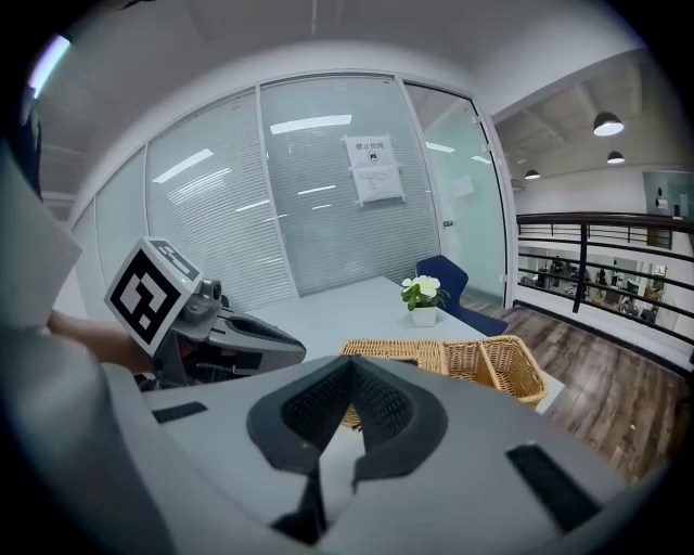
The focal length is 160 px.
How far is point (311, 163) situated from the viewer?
90.4cm

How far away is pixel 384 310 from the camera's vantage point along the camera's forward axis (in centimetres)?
60.8

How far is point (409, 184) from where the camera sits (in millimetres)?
1025

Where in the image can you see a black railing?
(579, 260)

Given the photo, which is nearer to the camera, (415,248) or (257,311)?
(257,311)

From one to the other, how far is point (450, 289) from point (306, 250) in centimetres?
97.4

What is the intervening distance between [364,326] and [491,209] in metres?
1.886

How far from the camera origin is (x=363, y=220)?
102.2 centimetres

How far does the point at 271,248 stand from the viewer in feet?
3.109

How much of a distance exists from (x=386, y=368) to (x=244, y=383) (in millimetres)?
77

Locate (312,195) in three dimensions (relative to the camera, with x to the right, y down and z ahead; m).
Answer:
(-0.236, -0.497, 0.944)

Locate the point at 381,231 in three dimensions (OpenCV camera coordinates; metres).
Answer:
(0.200, -0.292, 1.052)

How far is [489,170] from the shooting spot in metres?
1.209

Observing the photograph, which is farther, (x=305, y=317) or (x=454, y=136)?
(x=454, y=136)

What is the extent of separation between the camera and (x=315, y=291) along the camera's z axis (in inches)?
41.28

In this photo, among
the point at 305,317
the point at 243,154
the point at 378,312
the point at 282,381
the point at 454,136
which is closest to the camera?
the point at 282,381

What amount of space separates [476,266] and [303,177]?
6.839 ft

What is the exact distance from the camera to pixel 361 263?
1.068 metres
